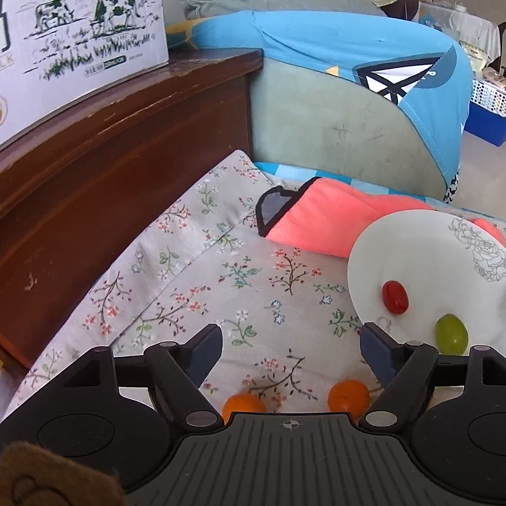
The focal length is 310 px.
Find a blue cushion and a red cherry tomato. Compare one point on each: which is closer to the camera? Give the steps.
Blue cushion: pixel (319, 39), depth: about 32.7 cm
Red cherry tomato: pixel (395, 297), depth: about 24.7 cm
Comparison: 24.7 < 32.7
Answer: red cherry tomato
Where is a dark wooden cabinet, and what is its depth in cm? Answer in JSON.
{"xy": [86, 168], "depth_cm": 20.9}
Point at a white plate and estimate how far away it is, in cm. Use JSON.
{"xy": [436, 251], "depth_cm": 30.3}
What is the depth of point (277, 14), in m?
0.336
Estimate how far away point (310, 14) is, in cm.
32.1
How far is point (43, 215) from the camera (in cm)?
18.3
